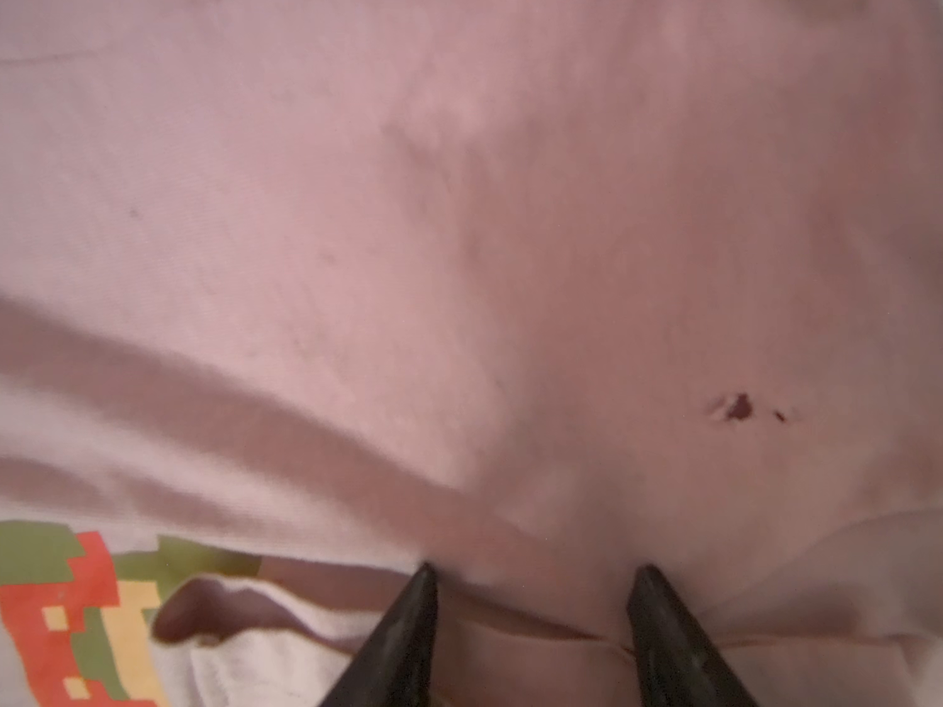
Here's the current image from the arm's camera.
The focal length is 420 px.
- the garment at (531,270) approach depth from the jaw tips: 19 millimeters
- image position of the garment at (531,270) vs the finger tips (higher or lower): higher
